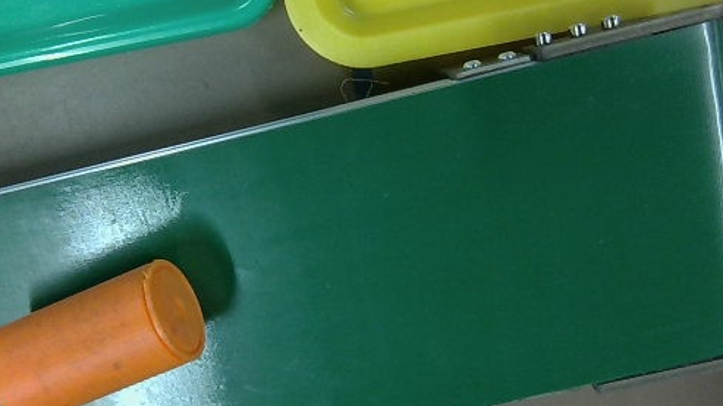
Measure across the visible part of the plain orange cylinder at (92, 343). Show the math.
Real span: about 4.3 cm
Edge pixels: (73, 296), (112, 391)
Span in the image = sqrt((112 - 73)^2 + (391 - 296)^2) = 103 px
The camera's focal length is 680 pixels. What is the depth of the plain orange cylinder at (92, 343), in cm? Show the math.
Depth = focal length * real span / span in the image = 680 * 4.3 / 103 = 28.4 cm
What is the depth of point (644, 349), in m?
0.310
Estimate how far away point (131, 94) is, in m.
0.355
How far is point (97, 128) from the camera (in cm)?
36.0
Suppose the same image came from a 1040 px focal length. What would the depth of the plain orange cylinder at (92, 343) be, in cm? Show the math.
Depth = focal length * real span / span in the image = 1040 * 4.3 / 103 = 43.4 cm
